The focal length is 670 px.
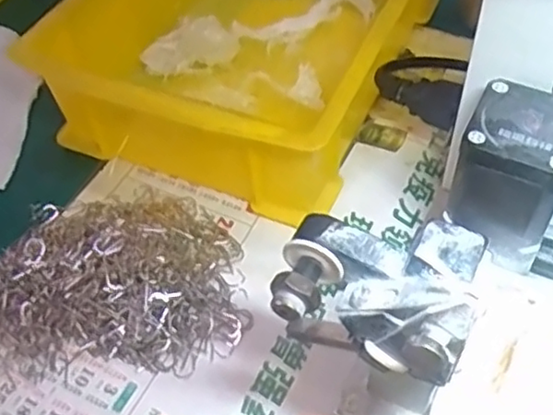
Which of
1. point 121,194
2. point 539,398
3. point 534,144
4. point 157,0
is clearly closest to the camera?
point 534,144

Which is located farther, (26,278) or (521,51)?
(26,278)

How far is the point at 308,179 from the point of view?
36.0cm

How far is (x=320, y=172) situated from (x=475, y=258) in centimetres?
16.9

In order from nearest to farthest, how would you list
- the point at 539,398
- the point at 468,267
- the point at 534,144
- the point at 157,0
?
the point at 468,267
the point at 534,144
the point at 539,398
the point at 157,0

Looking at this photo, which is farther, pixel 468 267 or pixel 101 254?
pixel 101 254

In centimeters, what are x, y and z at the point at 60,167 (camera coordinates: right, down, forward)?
(-12.8, -2.4, 40.0)

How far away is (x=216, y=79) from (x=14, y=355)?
19.1 cm

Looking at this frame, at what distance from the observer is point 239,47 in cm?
43.4

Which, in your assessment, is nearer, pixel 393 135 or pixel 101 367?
pixel 101 367

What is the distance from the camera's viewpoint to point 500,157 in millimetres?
245

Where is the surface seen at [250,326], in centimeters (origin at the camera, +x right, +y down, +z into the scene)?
(-1.3, 5.8, 32.8)

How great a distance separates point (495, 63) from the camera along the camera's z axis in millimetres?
274

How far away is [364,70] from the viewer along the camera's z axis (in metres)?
0.330

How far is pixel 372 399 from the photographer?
270 mm

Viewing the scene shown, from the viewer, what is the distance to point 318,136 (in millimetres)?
304

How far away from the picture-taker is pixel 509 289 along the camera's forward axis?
0.962 feet

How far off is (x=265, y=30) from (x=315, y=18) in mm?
36

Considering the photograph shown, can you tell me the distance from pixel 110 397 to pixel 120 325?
0.108ft

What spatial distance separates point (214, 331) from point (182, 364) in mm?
21

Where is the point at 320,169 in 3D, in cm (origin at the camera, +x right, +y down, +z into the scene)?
(2.4, -2.1, 36.1)

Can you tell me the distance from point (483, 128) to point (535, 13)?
0.049 m

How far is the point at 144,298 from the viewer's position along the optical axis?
32.6cm
